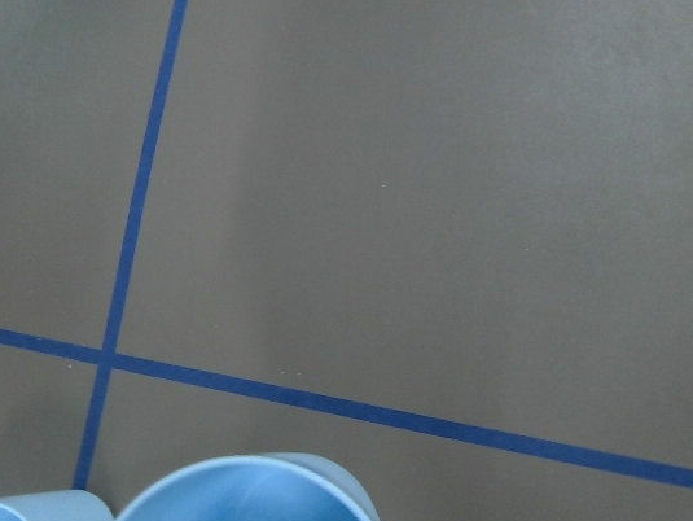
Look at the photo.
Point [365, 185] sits 14.8 inches from the camera.
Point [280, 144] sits 15.3 inches from the camera.
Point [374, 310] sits 14.2 inches from the camera.
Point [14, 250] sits 16.3 inches from the camera.
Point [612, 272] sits 13.4 inches from the camera.
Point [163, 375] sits 14.9 inches from the camera.
